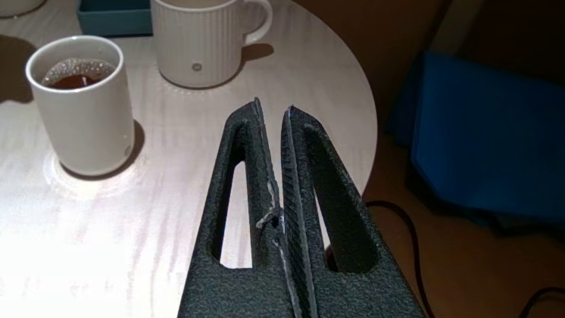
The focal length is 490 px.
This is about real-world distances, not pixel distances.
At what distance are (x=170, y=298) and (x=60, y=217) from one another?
0.402ft

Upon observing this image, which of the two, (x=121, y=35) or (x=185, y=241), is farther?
(x=121, y=35)

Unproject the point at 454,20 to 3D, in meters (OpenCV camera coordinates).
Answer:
(0.290, -0.236, 0.845)

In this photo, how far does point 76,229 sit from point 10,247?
51 mm

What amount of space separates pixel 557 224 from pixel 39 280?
2.440 feet

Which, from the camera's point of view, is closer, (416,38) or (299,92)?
(299,92)

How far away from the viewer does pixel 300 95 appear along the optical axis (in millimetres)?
496

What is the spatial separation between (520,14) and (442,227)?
36.7cm

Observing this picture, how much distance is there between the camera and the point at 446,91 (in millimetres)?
802

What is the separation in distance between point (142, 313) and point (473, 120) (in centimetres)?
63.3

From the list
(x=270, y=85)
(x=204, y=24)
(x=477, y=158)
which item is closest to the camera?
(x=204, y=24)

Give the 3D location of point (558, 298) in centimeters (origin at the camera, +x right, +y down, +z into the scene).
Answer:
(39.0, 19.8, 73.2)

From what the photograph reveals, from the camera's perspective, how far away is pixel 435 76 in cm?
80.5

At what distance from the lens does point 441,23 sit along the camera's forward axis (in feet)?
2.809

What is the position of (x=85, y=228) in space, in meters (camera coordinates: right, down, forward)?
(-0.159, 0.056, 0.384)

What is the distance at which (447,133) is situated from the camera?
78.6 centimetres

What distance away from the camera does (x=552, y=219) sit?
0.777 meters

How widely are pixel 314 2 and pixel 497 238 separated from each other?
1.569ft

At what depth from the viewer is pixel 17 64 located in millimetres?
524

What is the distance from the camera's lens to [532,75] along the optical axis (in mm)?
892

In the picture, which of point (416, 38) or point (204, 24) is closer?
point (204, 24)

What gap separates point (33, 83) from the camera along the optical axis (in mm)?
346

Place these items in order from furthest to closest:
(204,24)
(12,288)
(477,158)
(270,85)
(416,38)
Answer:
1. (416,38)
2. (477,158)
3. (270,85)
4. (204,24)
5. (12,288)
